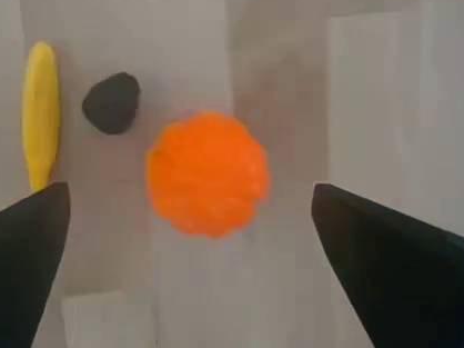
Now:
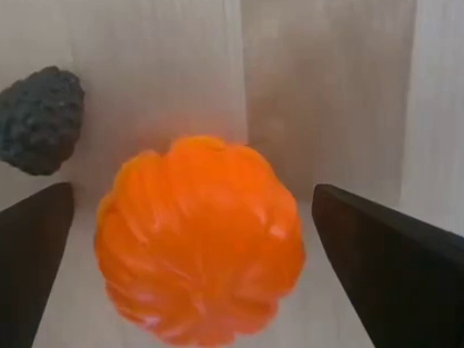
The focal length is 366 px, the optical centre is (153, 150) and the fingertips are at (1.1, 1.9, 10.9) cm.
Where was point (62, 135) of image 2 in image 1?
[130, 109]
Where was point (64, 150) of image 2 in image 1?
[130, 118]
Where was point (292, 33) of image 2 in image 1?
[257, 62]
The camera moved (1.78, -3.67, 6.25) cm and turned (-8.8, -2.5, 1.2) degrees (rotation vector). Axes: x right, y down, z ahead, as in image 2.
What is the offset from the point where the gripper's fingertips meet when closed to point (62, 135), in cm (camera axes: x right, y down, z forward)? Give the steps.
Match in image 1: (130, 109)
Lens distortion: small
Corrected for the turn = (130, 109) rotated by (8.8, 2.5, -1.2) degrees = (144, 51)
Disparity in y = 51 - 135 = -84 px
Pixels from centre = 51 - 150 = -99 px
Depth = (focal length * move down - pixels from centre * move ahead) / disparity = (366 * (-3.67) - (-99) * 6.25) / (-84) = (-1343.22 - (-618.75)) / (-84) = -724.47 / (-84) = 8.6 cm
Right of the camera = (x - centre x) * depth / focal length = (62 - 153) * 8.6 / 366 = -2.1 cm
Down from the camera = (y - centre y) * depth / focal length = (135 - 150) * 8.6 / 366 = -0.4 cm
From the fingertips = (right, down, depth) - fingertips = (-2.1, -0.4, 8.6) - (1.1, 1.9, 10.9) = (-3.2, -2.3, -2.3) cm
Between the fingers? no
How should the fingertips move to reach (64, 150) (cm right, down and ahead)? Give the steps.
Match in image 1: (130, 118)
Lens distortion: small
Corrected for the turn = (130, 118) rotated by (8.8, 2.5, -1.2) degrees = (144, 61)
Disparity in y = 61 - 150 = -89 px
Pixels from centre = 61 - 150 = -89 px
Depth = (focal length * move down - pixels from centre * move ahead) / disparity = (366 * (-3.67) - (-89) * 6.25) / (-89) = (-1343.22 - (-556.25)) / (-89) = -786.97 / (-89) = 8.8 cm
Right of the camera = (x - centre x) * depth / focal length = (64 - 153) * 8.8 / 366 = -2.1 cm
Down from the camera = (y - centre y) * depth / focal length = (150 - 150) * 8.8 / 366 = 0.0 cm
From the fingertips = (right, down, depth) - fingertips = (-2.1, 0.0, 8.8) - (1.1, 1.9, 10.9) = (-3.2, -1.9, -2.1) cm
Between the fingers? no
